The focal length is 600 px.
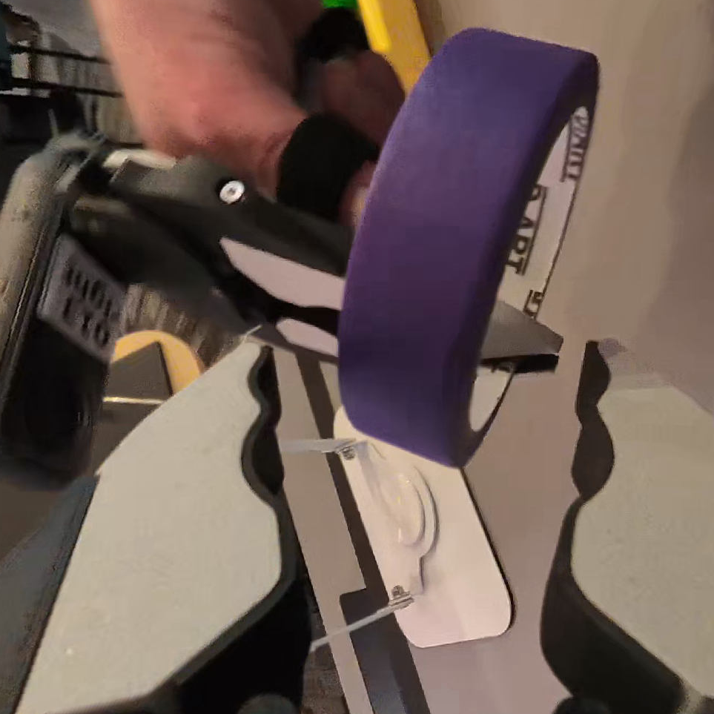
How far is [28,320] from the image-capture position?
0.627 feet

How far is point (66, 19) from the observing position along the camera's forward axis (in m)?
3.326

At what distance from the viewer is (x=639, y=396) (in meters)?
0.098

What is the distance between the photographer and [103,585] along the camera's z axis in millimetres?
75

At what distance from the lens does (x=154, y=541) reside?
0.080 meters
